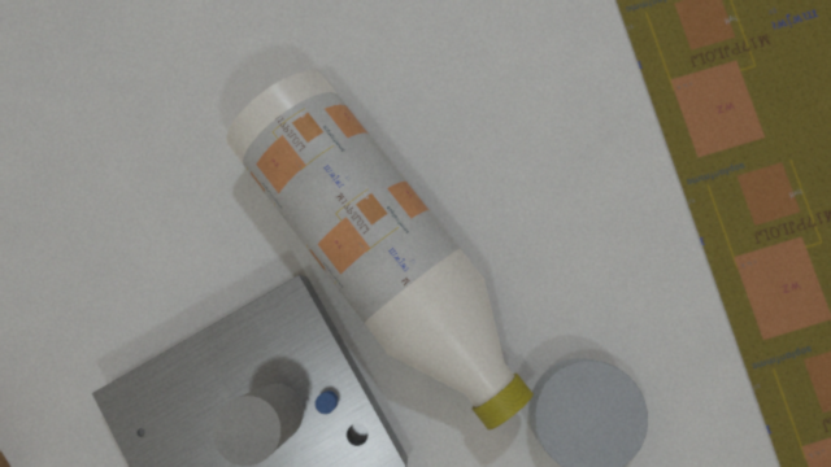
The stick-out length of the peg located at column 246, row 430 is 5.9 cm.
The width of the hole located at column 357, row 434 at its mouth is 1.2 cm.
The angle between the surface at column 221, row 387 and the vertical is 90°.
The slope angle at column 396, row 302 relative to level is 22°.
